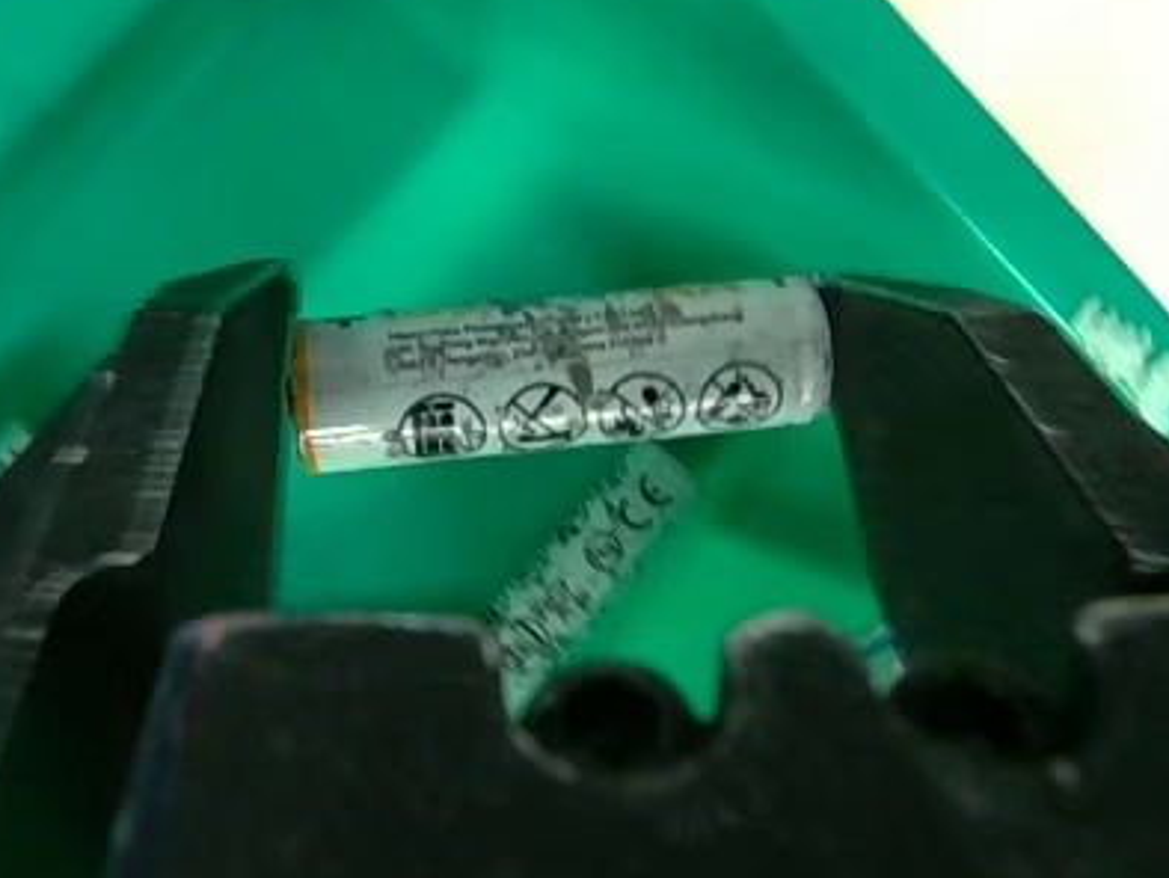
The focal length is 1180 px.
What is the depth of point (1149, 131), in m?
0.210
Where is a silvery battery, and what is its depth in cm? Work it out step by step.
Position in the image: (559, 372)
Edges: (555, 298), (570, 446)
Apparent size = √((570 - 555)² + (446 - 298)²) = 149 px
Actual size ≈ 1.4 cm
Distance from the camera = focal length × actual size / apparent size = 1180 × 1.4 / 149 = 11.1 cm
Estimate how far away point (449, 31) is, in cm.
16.7
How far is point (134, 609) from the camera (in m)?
0.064
